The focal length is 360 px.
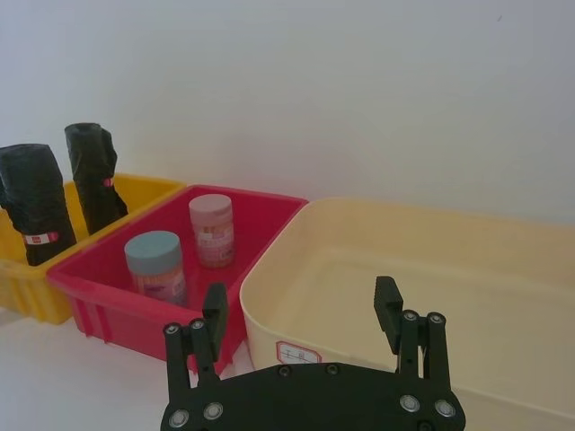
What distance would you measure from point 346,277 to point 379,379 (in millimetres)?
313

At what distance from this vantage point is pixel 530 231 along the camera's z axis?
377 millimetres

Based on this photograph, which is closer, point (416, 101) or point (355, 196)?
point (416, 101)

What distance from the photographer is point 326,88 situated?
0.441 metres

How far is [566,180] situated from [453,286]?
174 millimetres

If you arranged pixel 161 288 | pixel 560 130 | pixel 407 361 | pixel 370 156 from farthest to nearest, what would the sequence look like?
pixel 370 156 > pixel 560 130 > pixel 161 288 > pixel 407 361

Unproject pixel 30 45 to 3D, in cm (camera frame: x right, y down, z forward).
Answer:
(-42.4, -28.6, 58.7)

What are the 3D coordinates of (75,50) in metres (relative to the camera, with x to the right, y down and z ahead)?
(-0.332, -0.263, 0.557)

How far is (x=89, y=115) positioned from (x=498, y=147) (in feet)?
2.078

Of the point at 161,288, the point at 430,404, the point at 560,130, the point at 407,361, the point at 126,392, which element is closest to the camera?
the point at 430,404

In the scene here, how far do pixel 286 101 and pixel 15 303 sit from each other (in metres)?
0.381

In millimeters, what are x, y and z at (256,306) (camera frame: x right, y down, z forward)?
(-24, 78, 305)

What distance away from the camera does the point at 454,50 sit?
0.367m

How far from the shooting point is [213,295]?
16.3 cm

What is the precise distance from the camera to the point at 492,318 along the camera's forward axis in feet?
1.150

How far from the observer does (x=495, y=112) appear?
1.253 feet

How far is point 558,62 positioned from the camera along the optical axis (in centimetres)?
34.5

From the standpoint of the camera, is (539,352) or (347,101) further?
(347,101)

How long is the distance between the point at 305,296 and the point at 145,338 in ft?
0.552

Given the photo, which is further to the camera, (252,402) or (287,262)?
(287,262)

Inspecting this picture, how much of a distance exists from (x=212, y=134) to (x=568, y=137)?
0.446 metres

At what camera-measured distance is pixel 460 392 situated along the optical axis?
180 mm

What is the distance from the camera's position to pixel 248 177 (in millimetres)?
551
